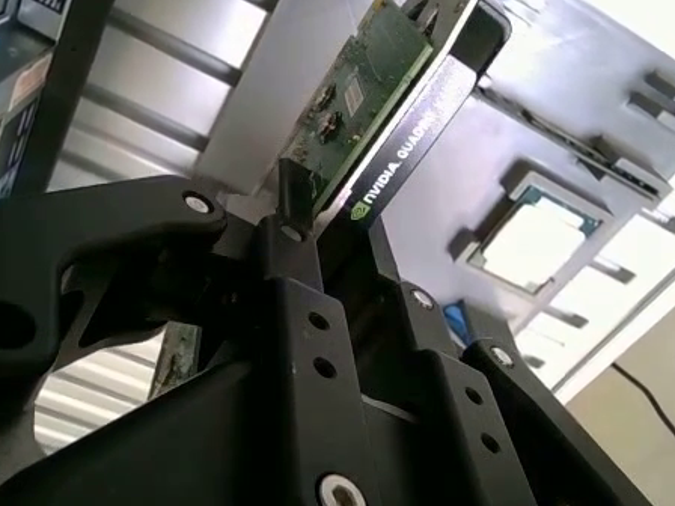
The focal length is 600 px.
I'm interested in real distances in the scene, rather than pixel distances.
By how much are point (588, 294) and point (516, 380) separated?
27.8 centimetres

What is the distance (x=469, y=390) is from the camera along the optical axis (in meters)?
0.096

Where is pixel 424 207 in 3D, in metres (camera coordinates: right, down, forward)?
(0.045, -0.024, 0.317)

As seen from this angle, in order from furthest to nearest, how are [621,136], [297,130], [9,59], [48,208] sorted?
[621,136], [9,59], [297,130], [48,208]

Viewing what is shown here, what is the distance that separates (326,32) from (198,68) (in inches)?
2.48

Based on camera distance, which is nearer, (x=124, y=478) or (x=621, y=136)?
(x=124, y=478)

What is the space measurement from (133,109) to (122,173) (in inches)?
1.47

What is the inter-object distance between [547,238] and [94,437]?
285 millimetres

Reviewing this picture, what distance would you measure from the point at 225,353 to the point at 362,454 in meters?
0.035

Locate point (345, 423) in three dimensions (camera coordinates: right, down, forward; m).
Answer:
(0.001, 0.021, 0.074)

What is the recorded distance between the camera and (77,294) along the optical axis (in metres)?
0.087

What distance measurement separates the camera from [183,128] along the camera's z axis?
0.293 meters

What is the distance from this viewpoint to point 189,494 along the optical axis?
0.063 metres

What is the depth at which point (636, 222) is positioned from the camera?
0.336 meters

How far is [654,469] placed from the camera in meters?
1.935

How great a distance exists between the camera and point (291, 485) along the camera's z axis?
6.2 cm

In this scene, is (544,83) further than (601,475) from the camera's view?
Yes

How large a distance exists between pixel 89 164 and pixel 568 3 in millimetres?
242

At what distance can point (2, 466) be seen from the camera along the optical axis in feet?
0.204

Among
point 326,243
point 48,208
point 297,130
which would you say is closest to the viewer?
point 48,208

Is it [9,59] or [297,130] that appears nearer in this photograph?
[297,130]

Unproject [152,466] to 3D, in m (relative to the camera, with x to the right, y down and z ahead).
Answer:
(-0.020, 0.023, 0.064)

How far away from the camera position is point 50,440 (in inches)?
16.48
